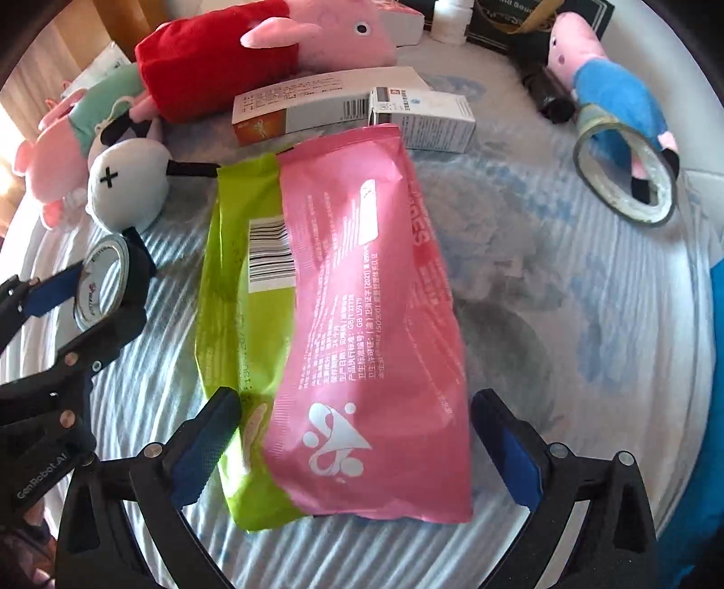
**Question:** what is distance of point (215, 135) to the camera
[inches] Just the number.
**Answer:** 5.9

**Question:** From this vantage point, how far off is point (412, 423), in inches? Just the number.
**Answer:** 2.7

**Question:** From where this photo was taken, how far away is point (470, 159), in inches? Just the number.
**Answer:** 5.4

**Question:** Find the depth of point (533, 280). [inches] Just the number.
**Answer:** 4.8

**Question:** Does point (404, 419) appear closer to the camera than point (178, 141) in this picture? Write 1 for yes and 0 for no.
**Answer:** 1

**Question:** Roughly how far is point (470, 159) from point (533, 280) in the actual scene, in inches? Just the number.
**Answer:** 3.1

